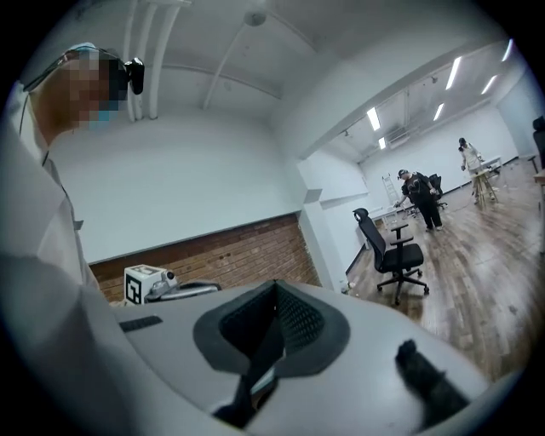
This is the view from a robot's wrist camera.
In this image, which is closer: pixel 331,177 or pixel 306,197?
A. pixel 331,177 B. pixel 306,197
B.
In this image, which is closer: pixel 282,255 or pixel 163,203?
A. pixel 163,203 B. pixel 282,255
A.
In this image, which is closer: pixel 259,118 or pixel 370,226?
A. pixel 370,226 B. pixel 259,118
A.
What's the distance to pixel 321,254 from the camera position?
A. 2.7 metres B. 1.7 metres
B.
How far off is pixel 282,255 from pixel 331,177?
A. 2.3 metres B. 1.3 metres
A.
